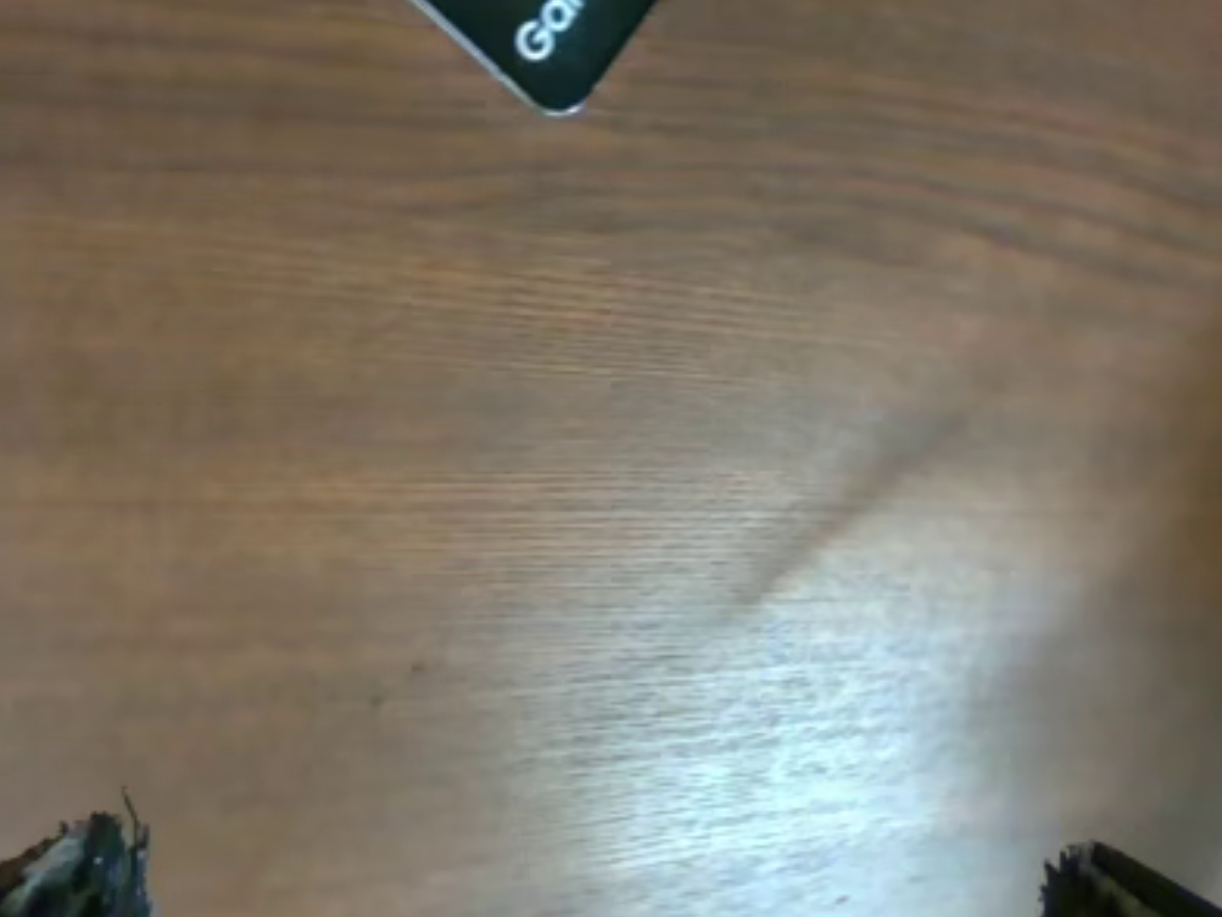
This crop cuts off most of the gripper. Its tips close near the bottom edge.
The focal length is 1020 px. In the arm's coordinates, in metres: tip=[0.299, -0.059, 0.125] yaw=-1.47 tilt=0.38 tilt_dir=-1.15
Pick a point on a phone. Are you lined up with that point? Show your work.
Phone: at (543, 23)
Where the gripper would land: (377, 490)
Gap right in the picture ≈ 0.035 m
Gap up in the picture ≈ 0.092 m
Picture right, in the arm's axes = (cos(yaw), sin(yaw)) = (cos(-1.47), sin(-1.47)) = (0.101, -0.995)
Picture up, in the arm's axes = (-sin(yaw), cos(yaw)) = (0.995, 0.101)
Move = gap right × picture right + gap up × picture up = 0.035 × (0.101, -0.995) + 0.092 × (0.995, 0.101) = (0.095, -0.026) m
Target = tip + move = (0.299, -0.059) + (0.095, -0.026) = (0.394, -0.085) m
Length of the move = √(0.095² + (-0.026)²) = 0.098 m
Lined up (within 0.02 m)? 0.098 ≥ 0.02, so no
